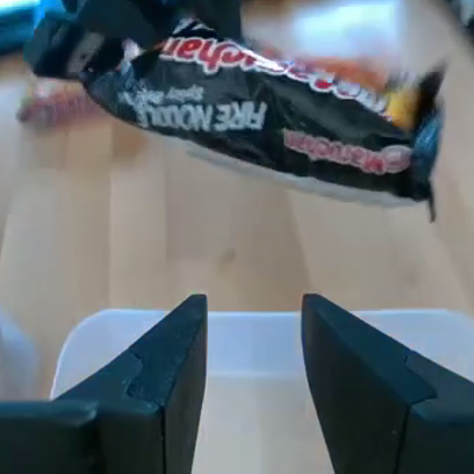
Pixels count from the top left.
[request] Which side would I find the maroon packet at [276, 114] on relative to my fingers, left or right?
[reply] Right, judging by the image.
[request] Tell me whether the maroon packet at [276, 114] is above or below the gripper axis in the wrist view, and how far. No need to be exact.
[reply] Jog 4 centimetres up.
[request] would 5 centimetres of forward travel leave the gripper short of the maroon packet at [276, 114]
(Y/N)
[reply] Y
